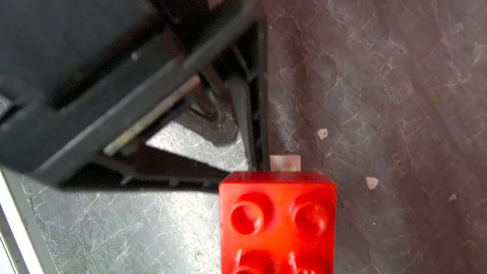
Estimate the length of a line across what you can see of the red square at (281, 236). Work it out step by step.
True span ≈ 3.1 cm
Opposite edges: (221, 236), (334, 236)
Span in the image = 334 - 221 = 113 px
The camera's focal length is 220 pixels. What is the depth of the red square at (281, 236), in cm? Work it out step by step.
Depth = focal length * true span / span in the image = 220 * 3.1 / 113 = 6.0 cm
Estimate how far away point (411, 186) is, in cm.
16.0
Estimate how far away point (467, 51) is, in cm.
15.6
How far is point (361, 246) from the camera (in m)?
0.162
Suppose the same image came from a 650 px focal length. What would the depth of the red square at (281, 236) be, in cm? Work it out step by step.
Depth = focal length * true span / span in the image = 650 * 3.1 / 113 = 17.8 cm
